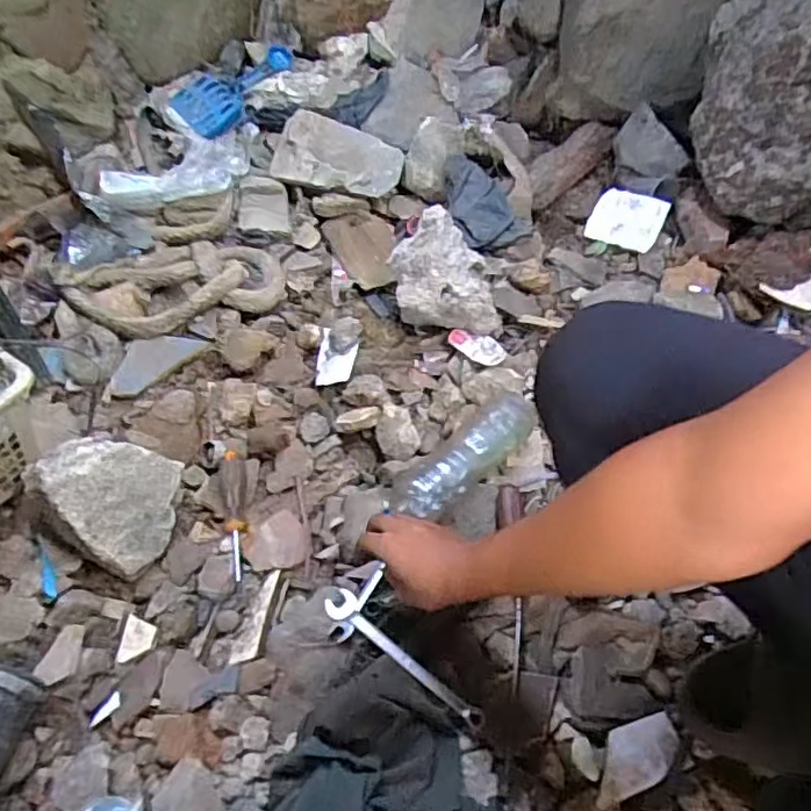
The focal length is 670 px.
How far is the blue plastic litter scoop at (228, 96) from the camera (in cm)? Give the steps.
Edges: (178, 122), (293, 56)
Physical span across the view ≈ 22.5 cm
Span in the image = sqrt((293 - 178)^2 + (122 - 56)^2) = 133 px
Depth = focal length * physical span / span in the image = 670 * 22.5 / 133 = 113.3 cm
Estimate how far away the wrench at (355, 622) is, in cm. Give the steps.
Edges: (332, 591), (474, 728)
Physical span across the view ≈ 19.2 cm
Span in the image = sqrt((474 - 332)^2 + (728 - 591)^2) = 197 px
Depth = focal length * physical span / span in the image = 670 * 19.2 / 197 = 65.3 cm
